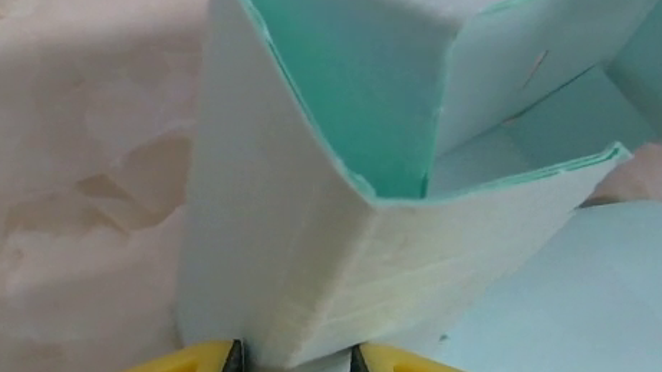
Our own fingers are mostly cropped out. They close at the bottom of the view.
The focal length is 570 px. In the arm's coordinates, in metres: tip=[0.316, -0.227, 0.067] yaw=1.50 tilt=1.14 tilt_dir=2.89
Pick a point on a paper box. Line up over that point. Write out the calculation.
Paper box: at (431, 76)
Where the gripper would land: (296, 370)
Error right in the image ≈ -0.006 m, ignoring height (the point only appears right of the landing spot because of the viewpoint)
Error up in the image ≈ 0.014 m
Image right, in the arm's axes = (cos(yaw), sin(yaw)) = (cos(1.50), sin(1.50)) = (0.071, 0.997)
Image up, in the arm's axes = (-sin(yaw), cos(yaw)) = (-0.997, 0.071)
Move = error right × image right + error up × image up = -0.006 × (0.071, 0.997) + 0.014 × (-0.997, 0.071) = (-0.014, -0.005) m
Goal = tip + move = (0.316, -0.227) + (-0.014, -0.005) = (0.302, -0.232) m
Length of the move = √((-0.014)² + (-0.005)²) = 0.015 m
Lined up before the move (within 0.02 m)? 0.015 < 0.02, so yes
